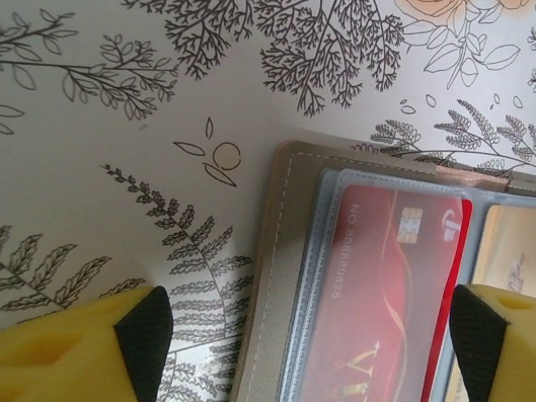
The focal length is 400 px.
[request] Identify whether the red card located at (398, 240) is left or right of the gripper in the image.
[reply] Right
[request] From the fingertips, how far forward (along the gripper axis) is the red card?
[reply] 2.7 centimetres
